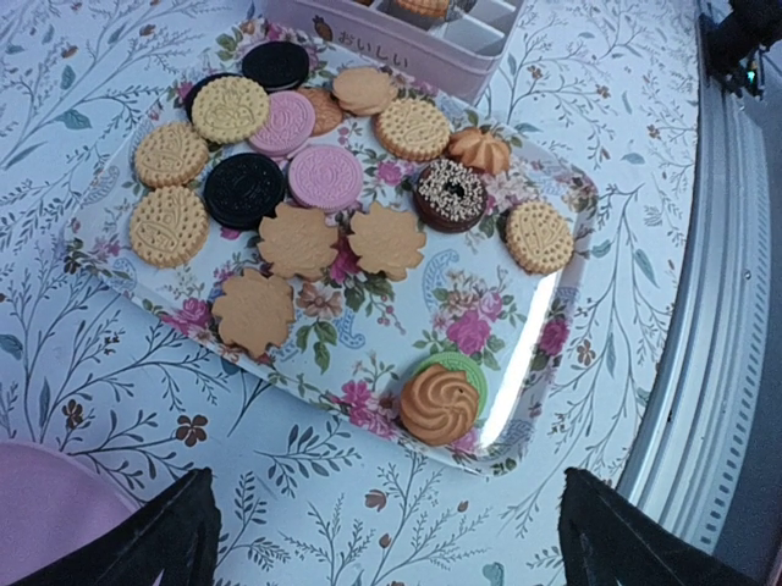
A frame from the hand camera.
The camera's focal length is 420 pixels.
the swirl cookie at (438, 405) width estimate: 38 mm
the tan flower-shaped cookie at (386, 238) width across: 39 mm
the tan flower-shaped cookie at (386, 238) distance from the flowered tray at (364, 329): 50 mm
